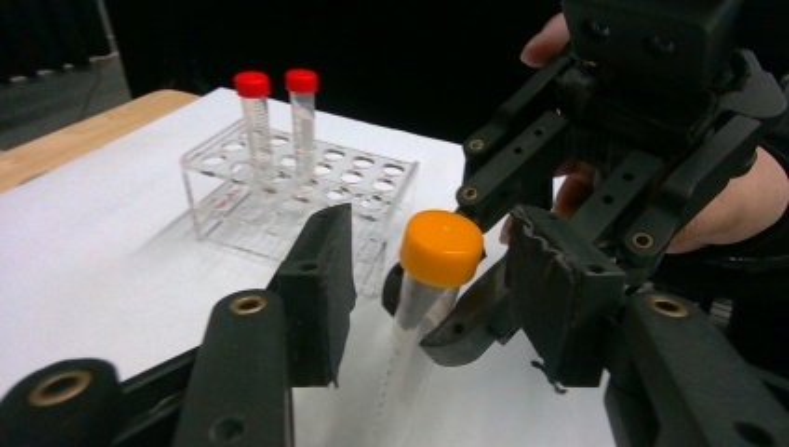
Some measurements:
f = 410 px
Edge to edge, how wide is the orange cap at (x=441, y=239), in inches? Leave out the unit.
0.8

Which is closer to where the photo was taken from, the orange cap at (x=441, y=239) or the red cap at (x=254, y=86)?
orange cap

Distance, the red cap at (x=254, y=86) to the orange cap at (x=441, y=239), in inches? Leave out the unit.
8.3

